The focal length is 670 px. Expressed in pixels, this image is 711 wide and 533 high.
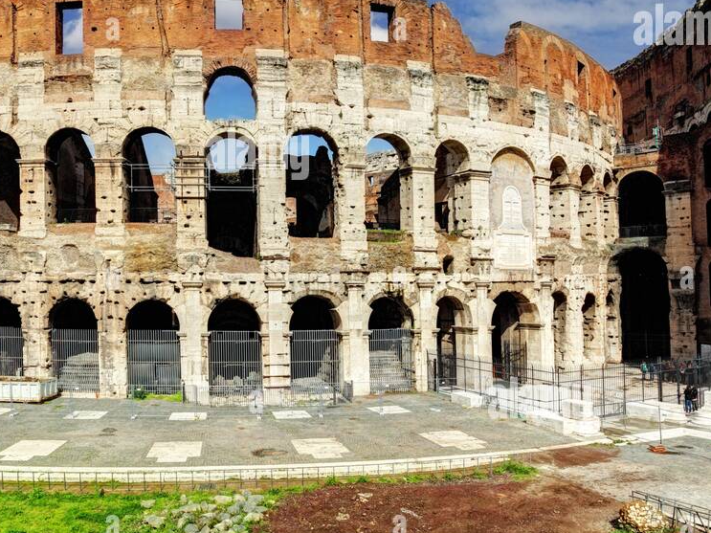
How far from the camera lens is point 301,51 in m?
22.7

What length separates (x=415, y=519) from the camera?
1245 centimetres

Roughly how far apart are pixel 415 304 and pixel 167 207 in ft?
78.2

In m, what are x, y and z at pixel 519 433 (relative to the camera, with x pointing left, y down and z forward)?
(-4.12, 4.24, 18.79)

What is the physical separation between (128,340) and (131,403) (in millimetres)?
2193

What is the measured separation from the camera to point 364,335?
23472 millimetres

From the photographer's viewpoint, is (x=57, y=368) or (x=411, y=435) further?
(x=57, y=368)

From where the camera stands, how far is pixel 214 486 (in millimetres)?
13325

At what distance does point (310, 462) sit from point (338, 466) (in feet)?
2.24

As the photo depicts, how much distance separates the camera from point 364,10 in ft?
77.4

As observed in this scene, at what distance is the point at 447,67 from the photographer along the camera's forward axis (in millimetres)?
25193

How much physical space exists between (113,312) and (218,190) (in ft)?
25.0

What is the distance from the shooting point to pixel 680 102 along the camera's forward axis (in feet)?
114

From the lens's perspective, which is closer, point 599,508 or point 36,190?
point 599,508

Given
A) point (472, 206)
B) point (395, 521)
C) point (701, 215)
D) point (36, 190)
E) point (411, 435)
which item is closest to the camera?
point (395, 521)

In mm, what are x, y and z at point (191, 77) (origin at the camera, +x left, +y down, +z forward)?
(5469, -6353, 21676)

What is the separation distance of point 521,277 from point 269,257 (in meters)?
10.3

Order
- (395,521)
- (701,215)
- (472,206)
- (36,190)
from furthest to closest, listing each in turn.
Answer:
(701,215) → (472,206) → (36,190) → (395,521)

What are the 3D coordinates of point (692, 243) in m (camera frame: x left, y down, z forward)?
(-14.39, -1.14, 31.71)

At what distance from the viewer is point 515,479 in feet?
48.9

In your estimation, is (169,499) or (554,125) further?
(554,125)

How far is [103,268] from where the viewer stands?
70.0 ft

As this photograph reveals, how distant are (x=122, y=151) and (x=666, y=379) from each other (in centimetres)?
2173
